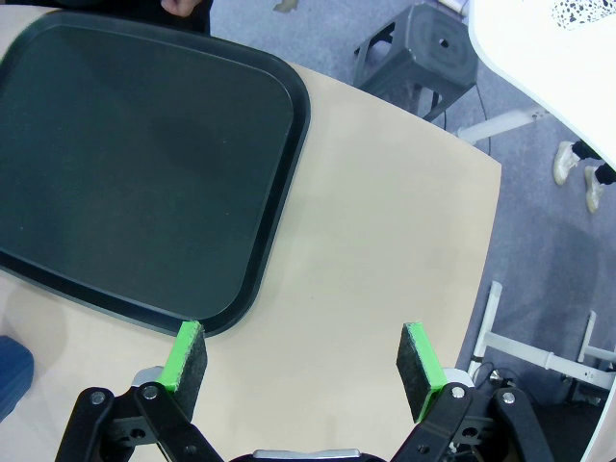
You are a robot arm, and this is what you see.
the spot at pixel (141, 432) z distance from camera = 8.7 cm
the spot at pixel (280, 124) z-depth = 31.0 cm
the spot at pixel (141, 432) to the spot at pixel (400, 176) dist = 32.0 cm
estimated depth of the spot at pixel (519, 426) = 7.3 cm
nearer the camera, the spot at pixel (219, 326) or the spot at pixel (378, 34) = The spot at pixel (219, 326)
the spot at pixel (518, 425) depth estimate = 7.3 cm
